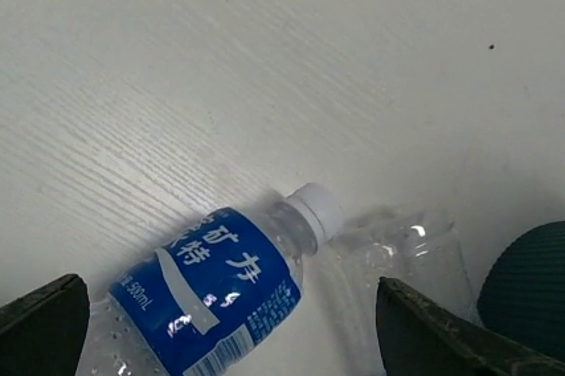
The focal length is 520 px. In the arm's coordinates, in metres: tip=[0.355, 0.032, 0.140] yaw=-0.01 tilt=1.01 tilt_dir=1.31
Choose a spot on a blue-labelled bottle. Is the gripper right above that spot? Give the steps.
Blue-labelled bottle: pixel (209, 294)
Where the gripper would land: (174, 283)
Gap right in the picture ≈ 0.013 m
Gap up in the picture ≈ -0.005 m
Picture right, in the arm's axes = (cos(yaw), sin(yaw)) = (cos(-0.01), sin(-0.01)) = (1.000, -0.010)
Picture up, in the arm's axes = (-sin(yaw), cos(yaw)) = (0.010, 1.000)
Move = gap right × picture right + gap up × picture up = 0.013 × (1.000, -0.010) + (-0.005) × (0.010, 1.000) = (0.013, -0.005) m
Goal = tip + move = (0.355, 0.032) + (0.013, -0.005) = (0.368, 0.027) m
Distance to move = √(0.013² + (-0.005)²) = 0.014 m
Lined up (within 0.02 m)? 0.014 < 0.02, so yes
